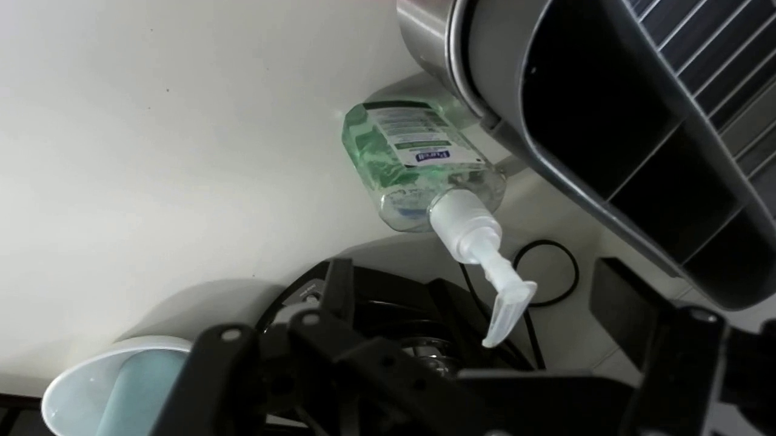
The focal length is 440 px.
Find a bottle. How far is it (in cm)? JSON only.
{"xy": [434, 185], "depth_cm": 22.8}
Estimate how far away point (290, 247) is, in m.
0.35
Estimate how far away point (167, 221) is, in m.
0.30
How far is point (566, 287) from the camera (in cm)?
50.0
